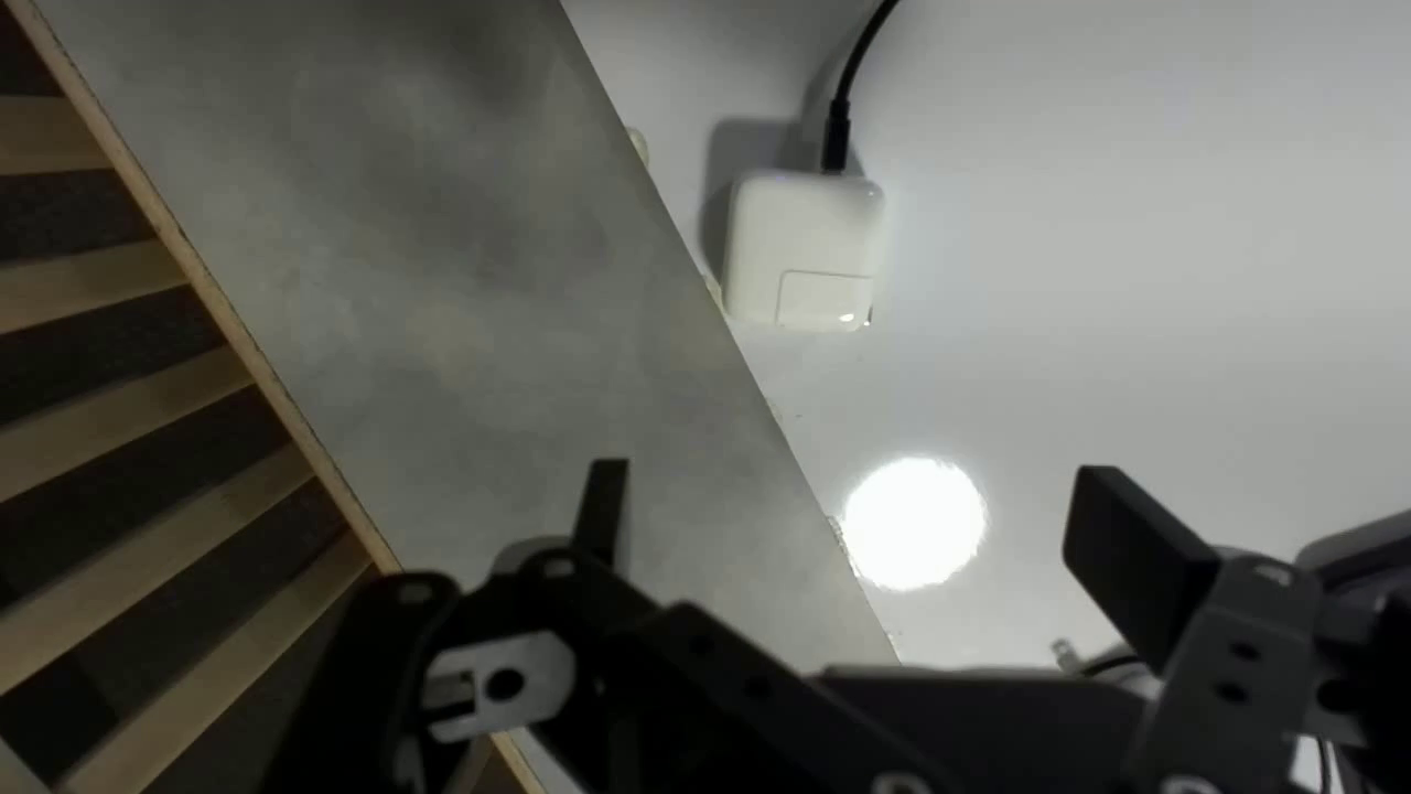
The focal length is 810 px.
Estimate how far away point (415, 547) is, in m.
0.316
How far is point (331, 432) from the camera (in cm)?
30.0
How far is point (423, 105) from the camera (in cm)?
25.8
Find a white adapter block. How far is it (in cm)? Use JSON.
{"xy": [806, 235], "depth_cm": 23.2}
